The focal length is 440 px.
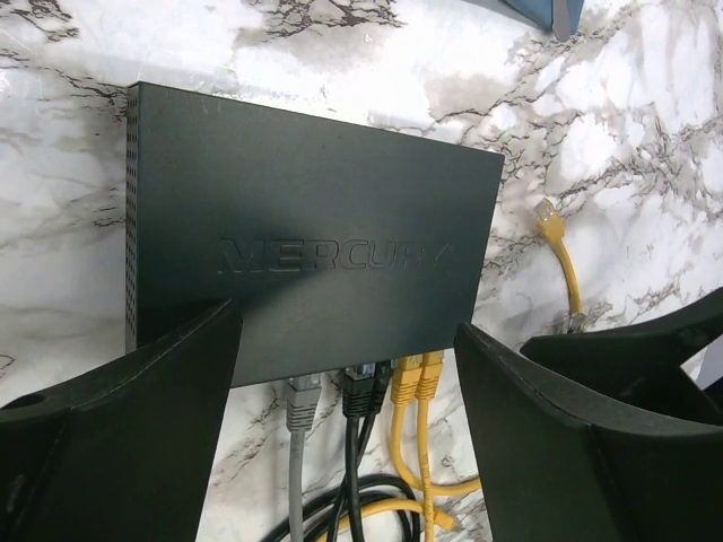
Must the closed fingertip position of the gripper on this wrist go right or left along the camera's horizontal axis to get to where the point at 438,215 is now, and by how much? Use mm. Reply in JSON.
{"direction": "right", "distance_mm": 39}

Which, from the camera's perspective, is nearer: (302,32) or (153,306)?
(153,306)

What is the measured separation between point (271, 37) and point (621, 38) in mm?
245

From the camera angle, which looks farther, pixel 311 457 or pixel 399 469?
pixel 399 469

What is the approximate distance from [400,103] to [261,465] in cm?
18.1

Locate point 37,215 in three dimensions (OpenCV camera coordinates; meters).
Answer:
(-0.100, -0.019, 0.134)

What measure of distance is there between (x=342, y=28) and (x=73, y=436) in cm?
16.7

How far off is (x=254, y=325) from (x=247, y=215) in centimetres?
4.0

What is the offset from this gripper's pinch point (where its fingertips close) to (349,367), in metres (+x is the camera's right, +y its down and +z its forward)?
(0.000, 0.021, 0.044)

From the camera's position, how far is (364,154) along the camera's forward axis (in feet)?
0.542

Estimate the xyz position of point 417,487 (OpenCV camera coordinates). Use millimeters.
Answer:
(33, 133, 278)

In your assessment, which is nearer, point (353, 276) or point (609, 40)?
point (353, 276)

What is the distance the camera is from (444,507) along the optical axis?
0.313 meters

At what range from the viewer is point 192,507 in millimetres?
109

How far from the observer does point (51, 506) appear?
0.205 ft

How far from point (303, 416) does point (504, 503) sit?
114mm

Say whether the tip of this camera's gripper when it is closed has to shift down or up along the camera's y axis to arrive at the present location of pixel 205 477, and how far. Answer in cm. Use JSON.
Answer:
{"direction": "down", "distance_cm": 3.5}

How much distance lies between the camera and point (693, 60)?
344 mm

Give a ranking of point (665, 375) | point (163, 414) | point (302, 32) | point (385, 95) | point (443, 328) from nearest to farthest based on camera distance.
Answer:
point (163, 414), point (302, 32), point (385, 95), point (443, 328), point (665, 375)

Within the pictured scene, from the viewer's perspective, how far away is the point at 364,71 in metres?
0.184

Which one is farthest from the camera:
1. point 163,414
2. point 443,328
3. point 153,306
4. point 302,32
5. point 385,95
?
point 443,328

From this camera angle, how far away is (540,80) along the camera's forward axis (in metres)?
0.249

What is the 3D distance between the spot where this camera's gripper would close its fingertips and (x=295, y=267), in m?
0.032

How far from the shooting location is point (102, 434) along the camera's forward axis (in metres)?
0.072

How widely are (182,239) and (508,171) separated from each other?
18.9 cm

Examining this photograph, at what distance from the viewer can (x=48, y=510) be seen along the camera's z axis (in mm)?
62

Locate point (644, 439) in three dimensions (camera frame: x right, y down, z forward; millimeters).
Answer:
(31, 18, 48)
